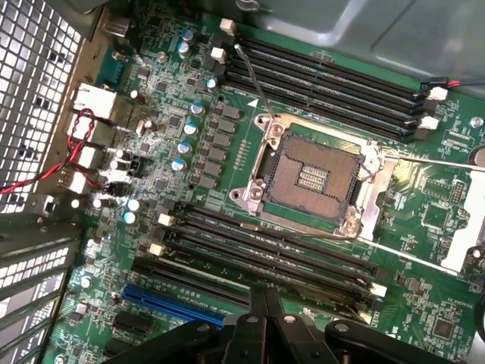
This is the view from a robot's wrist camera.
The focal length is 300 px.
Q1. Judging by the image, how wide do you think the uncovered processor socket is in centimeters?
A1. Approx. 5.8 cm

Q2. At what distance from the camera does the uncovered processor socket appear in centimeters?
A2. Approx. 21.1 cm

